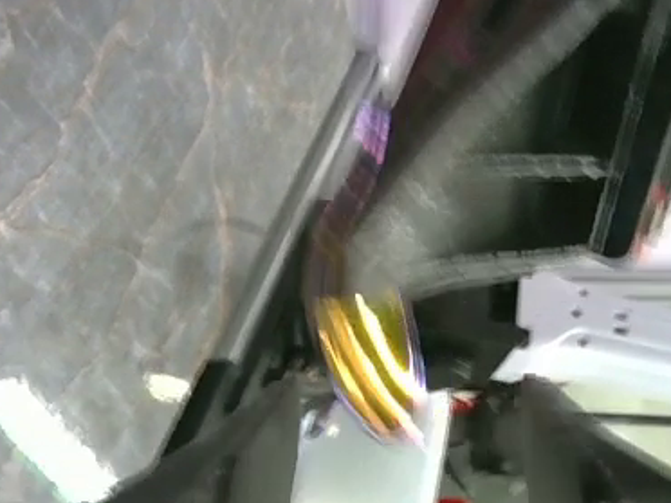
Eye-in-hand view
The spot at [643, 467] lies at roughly 9.0 centimetres from the camera.
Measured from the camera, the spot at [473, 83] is 14.1 centimetres away.
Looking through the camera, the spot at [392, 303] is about 13.6 centimetres away.
